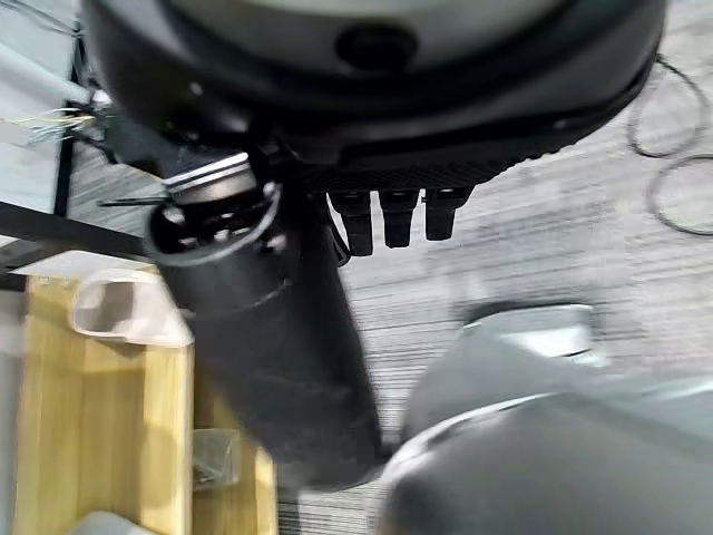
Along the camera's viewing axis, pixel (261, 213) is 0.06 m out.
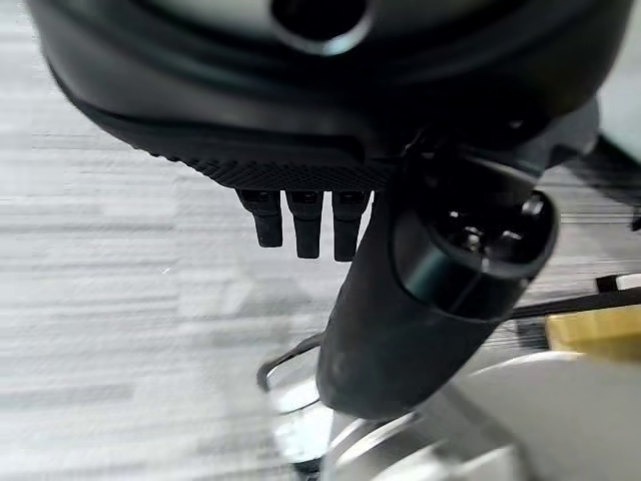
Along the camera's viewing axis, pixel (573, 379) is 0.15 m out.
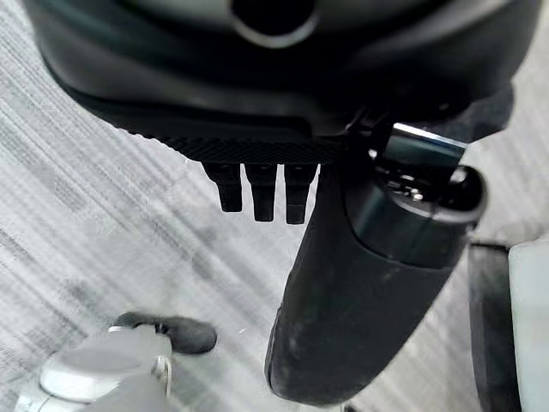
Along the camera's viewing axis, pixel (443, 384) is 0.67 m out.
